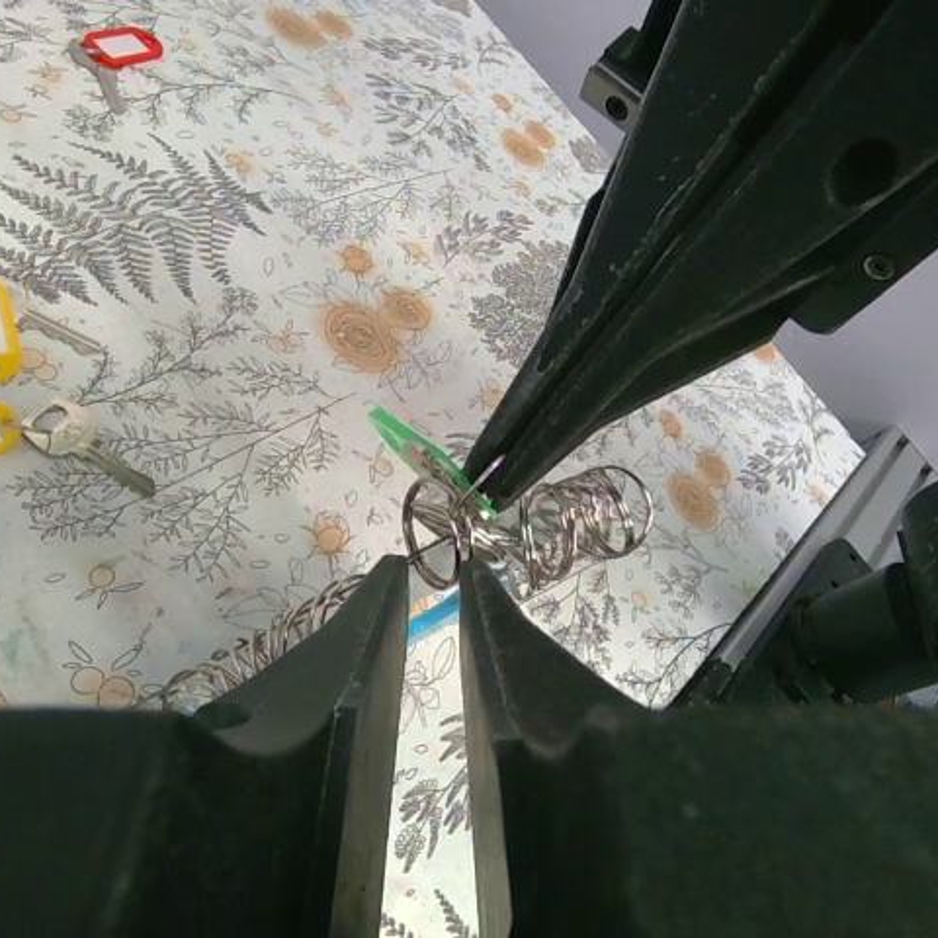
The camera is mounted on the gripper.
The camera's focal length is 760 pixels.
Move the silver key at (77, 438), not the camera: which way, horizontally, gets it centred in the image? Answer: Right
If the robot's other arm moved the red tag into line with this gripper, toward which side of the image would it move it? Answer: Right
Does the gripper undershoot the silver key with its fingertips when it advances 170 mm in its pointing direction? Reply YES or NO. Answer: NO
